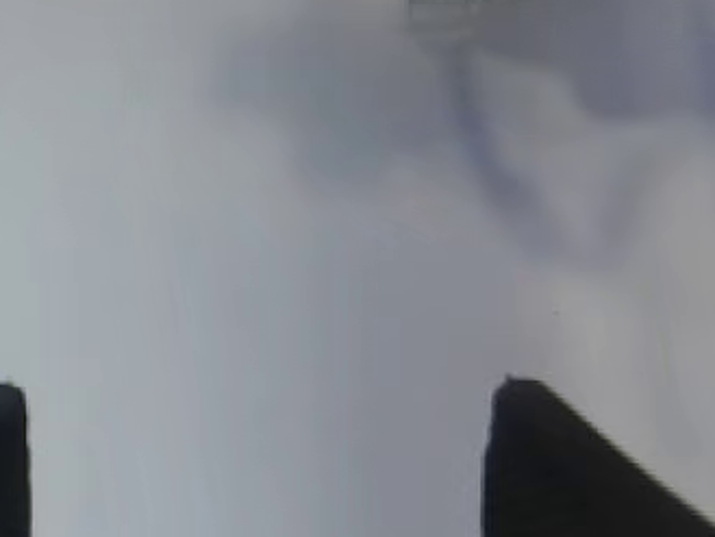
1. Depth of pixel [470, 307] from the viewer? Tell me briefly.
Pixel [470, 307] sits 29.4 cm from the camera.
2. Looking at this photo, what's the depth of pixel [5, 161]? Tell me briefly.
From where the picture was taken, pixel [5, 161] is about 27.0 cm away.
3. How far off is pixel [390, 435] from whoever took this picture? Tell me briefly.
The distance from the camera to pixel [390, 435] is 28.9 cm.
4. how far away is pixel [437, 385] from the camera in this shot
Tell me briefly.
From the viewpoint of this photo, pixel [437, 385] is 29.2 cm away.
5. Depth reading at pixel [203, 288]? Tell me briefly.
From where the picture was taken, pixel [203, 288] is about 28.0 cm away.
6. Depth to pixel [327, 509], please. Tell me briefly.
Looking through the camera, pixel [327, 509] is about 28.6 cm away.
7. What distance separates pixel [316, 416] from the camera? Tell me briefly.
From the lens, pixel [316, 416] is about 28.5 cm away.
